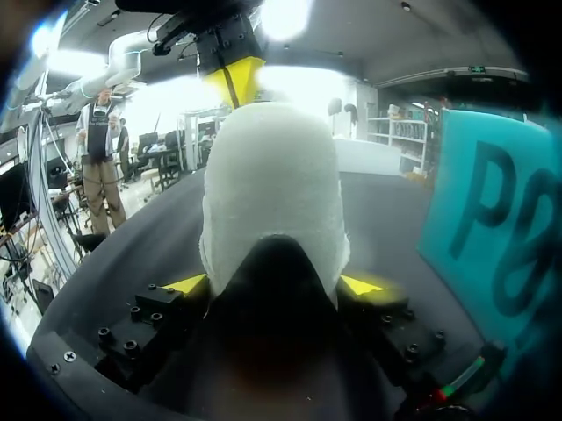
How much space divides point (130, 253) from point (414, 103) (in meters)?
6.032

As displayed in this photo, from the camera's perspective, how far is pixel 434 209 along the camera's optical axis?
13.7 cm

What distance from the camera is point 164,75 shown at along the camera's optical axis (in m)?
2.886

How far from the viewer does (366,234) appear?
0.201m

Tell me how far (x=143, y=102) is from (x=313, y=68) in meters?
4.392

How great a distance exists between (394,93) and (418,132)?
2217 millimetres

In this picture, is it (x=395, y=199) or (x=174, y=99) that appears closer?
(x=395, y=199)

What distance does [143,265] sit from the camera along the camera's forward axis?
0.144 meters

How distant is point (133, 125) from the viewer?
3384mm

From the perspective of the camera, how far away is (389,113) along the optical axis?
3.209 m

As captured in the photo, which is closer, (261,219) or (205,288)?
(261,219)

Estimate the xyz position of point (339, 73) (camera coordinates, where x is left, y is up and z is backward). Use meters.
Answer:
(-1.743, 3.769, -3.734)

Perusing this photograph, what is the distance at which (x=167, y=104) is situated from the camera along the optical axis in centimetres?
335.4

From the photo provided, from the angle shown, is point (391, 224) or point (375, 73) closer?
point (391, 224)

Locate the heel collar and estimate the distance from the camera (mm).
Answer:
[271, 167], 70 mm

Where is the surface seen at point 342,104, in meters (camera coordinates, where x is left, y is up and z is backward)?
(-1.842, 2.921, -4.162)

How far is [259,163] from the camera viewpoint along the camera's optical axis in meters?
0.069

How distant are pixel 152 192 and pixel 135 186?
3.783 ft
